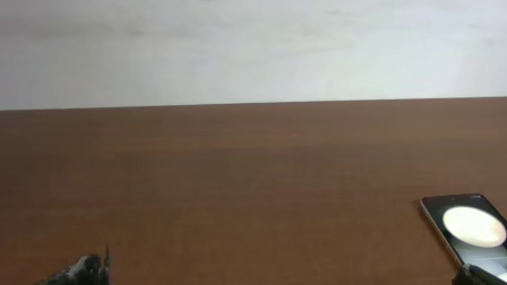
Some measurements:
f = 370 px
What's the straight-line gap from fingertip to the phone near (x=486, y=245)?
About 306 mm from the phone near (x=486, y=245).
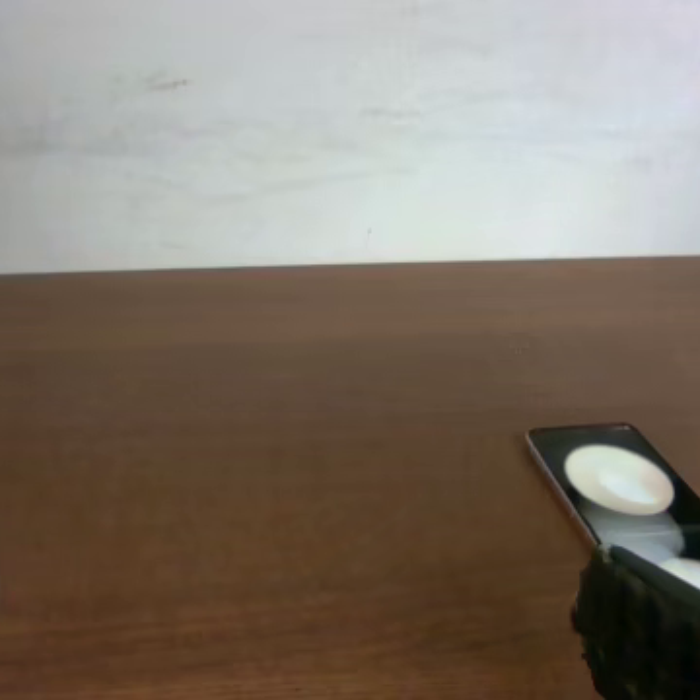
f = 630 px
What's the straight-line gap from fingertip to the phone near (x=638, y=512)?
About 307 mm from the phone near (x=638, y=512).
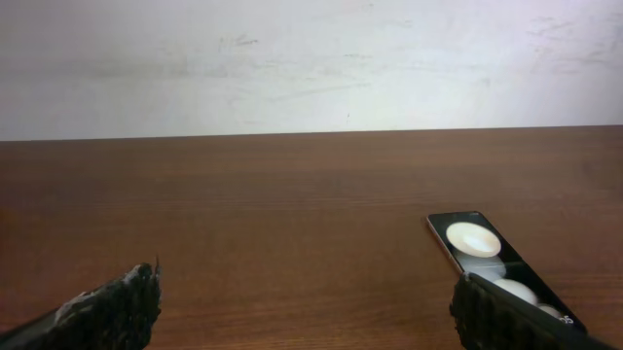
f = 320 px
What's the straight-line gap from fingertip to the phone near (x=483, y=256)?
About 307 mm from the phone near (x=483, y=256).
